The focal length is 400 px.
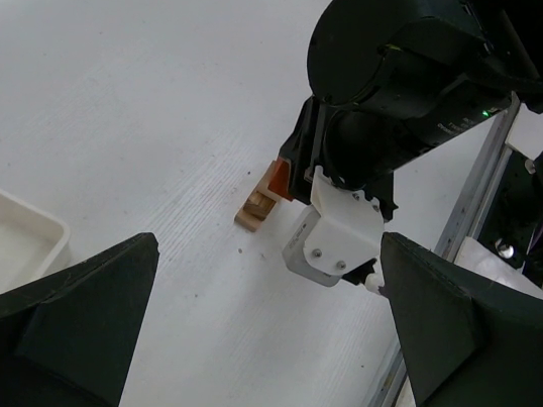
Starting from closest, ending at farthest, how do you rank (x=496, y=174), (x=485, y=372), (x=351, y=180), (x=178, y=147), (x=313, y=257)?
(x=485, y=372)
(x=313, y=257)
(x=351, y=180)
(x=178, y=147)
(x=496, y=174)

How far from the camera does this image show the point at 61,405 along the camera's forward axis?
0.287 feet

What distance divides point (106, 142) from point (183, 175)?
98 mm

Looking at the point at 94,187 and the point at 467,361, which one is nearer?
the point at 467,361

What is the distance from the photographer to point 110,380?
11.1cm

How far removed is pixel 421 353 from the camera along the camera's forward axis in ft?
0.34

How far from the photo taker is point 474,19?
0.597ft

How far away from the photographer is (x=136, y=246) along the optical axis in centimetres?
13.1

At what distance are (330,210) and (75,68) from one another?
0.42 m

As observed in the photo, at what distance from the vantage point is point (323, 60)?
0.658 ft

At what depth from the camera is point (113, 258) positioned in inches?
4.57

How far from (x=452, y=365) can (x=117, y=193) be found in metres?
0.43

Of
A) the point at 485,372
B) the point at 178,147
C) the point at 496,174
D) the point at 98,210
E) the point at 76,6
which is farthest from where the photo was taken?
the point at 496,174

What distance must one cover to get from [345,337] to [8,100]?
1.568ft

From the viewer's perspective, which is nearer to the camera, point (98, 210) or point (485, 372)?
point (485, 372)

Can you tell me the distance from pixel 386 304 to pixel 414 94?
13.43 inches

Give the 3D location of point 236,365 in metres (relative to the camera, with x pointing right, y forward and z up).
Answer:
(-0.036, 0.413, -0.168)

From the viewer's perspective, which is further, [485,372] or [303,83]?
[303,83]

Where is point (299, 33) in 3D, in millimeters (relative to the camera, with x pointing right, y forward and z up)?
(44, 617, 268)

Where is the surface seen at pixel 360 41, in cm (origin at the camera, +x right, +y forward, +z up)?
(4.2, 18.1, 7.5)

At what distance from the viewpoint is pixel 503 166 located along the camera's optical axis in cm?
61.0

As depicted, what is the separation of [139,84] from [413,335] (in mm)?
492

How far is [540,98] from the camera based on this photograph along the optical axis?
0.20m
